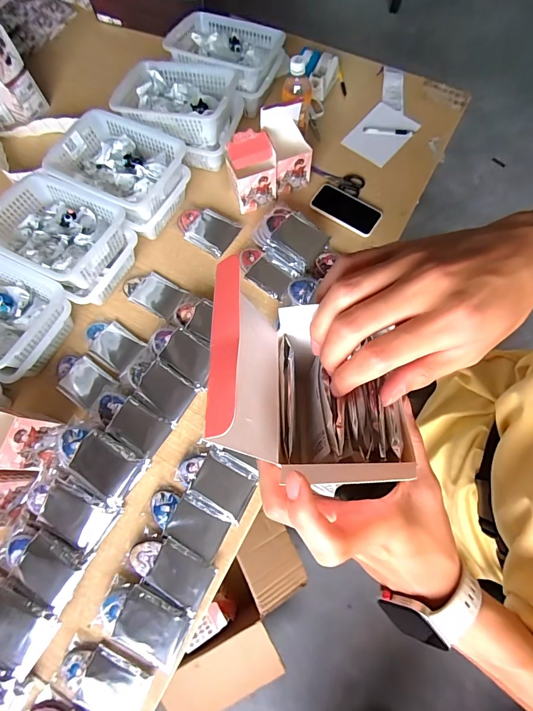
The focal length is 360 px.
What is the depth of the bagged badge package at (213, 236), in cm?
86.0
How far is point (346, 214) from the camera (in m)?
0.884
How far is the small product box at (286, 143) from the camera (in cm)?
80.5
